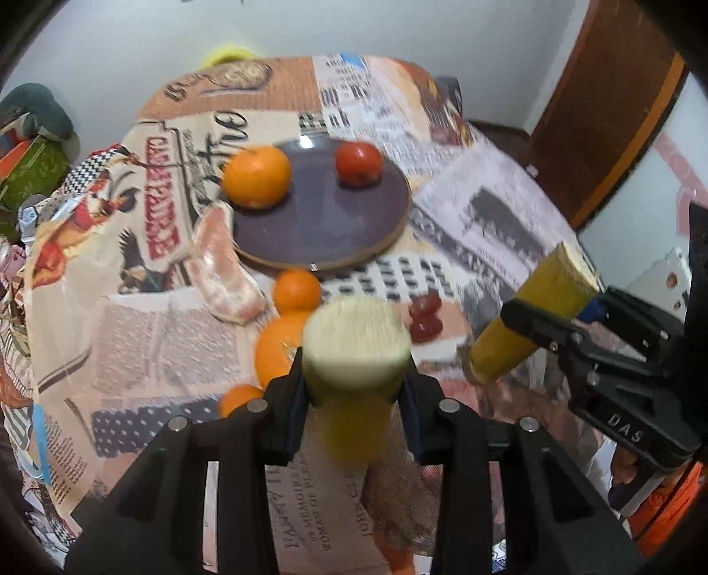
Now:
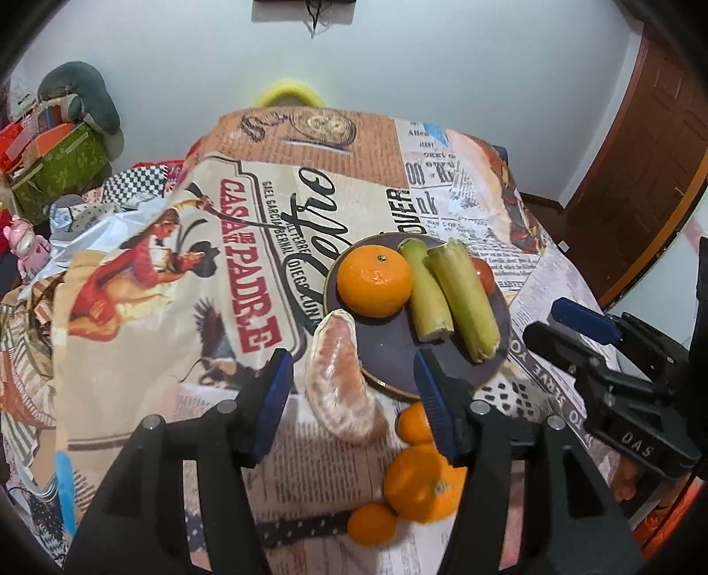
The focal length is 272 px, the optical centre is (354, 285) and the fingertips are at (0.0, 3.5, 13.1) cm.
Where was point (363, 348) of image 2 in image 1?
[244, 235]
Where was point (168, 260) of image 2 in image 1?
[101, 207]
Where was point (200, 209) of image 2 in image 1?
[127, 164]
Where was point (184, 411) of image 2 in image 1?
[108, 318]
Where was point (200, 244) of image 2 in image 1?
[128, 191]
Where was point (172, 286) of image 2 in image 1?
[103, 225]
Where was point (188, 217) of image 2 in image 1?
[117, 172]
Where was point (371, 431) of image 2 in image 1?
[244, 306]
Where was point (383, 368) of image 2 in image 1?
[264, 249]
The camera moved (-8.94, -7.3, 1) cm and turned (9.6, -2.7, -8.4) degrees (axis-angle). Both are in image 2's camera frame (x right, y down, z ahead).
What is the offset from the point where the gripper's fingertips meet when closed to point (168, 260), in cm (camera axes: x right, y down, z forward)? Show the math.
In image 1: (101, 207)
Lens distortion: too large to triangulate
Estimated depth ~ 22.5 cm
Right of the camera ~ -18.6 cm
Down from the camera ~ -2.5 cm
From the fingertips = (right, down, depth) - fingertips = (-18.6, -2.5, 22.5) - (0.0, 3.5, 13.1) = (-18.6, -6.0, 9.4) cm
Between the fingers? no
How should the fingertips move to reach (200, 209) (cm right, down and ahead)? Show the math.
In image 1: (127, 164)
Lens distortion: too large to triangulate
Estimated depth ~ 27.8 cm
Right of the camera ~ -18.4 cm
Down from the camera ~ -9.0 cm
From the fingertips = (right, down, depth) - fingertips = (-18.4, -9.0, 27.8) - (0.0, 3.5, 13.1) = (-18.4, -12.5, 14.7) cm
Between the fingers? no
